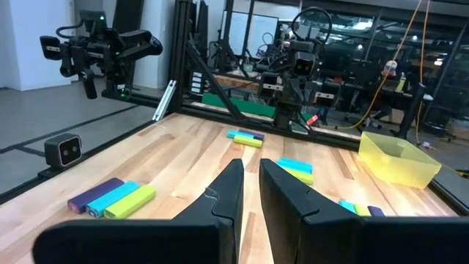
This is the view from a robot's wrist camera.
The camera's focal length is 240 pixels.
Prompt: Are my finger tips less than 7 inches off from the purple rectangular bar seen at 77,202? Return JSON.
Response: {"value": false}

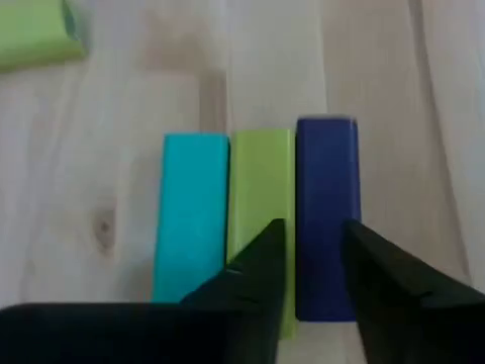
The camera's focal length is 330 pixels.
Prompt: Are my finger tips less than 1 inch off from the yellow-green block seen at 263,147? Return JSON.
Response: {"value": false}

